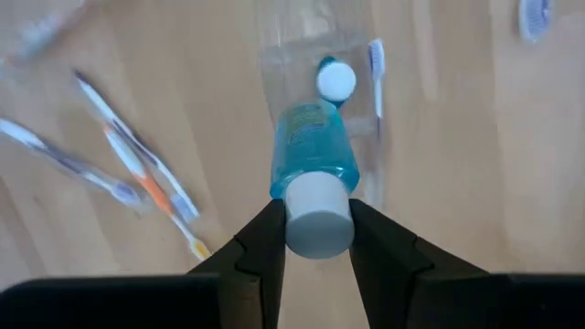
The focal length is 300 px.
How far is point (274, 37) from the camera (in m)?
0.26
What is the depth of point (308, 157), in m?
0.11
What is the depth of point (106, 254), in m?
0.34
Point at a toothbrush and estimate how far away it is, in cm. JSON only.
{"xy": [186, 206], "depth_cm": 31.1}
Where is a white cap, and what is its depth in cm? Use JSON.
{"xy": [320, 223], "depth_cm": 9.1}
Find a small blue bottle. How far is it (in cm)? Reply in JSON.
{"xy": [315, 174], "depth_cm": 10.5}
